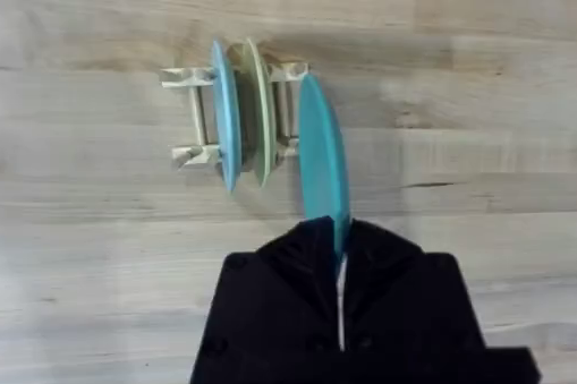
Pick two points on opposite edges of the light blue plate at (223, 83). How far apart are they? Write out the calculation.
True span ≈ 10.0 cm
Opposite edges: (219, 42), (235, 184)
Apparent span = √((235 - 219)² + (184 - 42)²) = 143 px
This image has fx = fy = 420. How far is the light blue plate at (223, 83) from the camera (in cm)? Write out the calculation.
Depth = focal length × true span / apparent span = 420 × 10.0 / 143 = 29.4 cm
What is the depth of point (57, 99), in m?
0.36
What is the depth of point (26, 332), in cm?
39.6
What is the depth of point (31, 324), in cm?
39.5
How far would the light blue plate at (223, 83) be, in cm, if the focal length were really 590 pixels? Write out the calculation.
Depth = focal length × true span / apparent span = 590 × 10.0 / 143 = 41.3 cm
